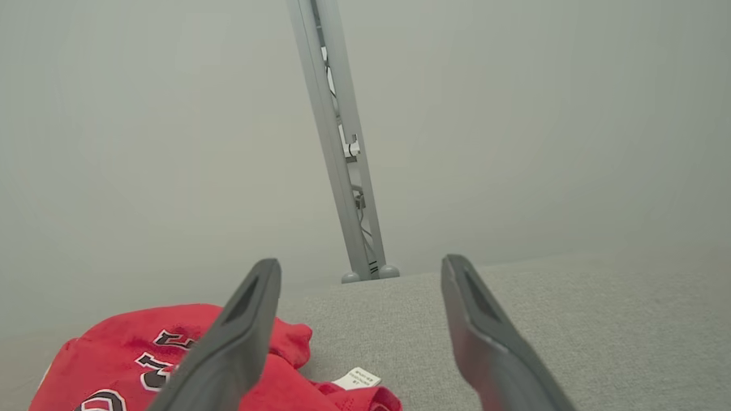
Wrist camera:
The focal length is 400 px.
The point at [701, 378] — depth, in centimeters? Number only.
25.6
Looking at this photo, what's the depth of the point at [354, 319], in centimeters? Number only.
39.7
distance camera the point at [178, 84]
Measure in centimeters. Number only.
67.3
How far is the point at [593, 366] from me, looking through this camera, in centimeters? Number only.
28.1
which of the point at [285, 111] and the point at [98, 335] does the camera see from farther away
point at [285, 111]
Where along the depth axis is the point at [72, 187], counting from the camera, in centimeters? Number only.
74.6
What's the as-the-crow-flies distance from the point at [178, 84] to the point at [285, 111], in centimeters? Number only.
19.0
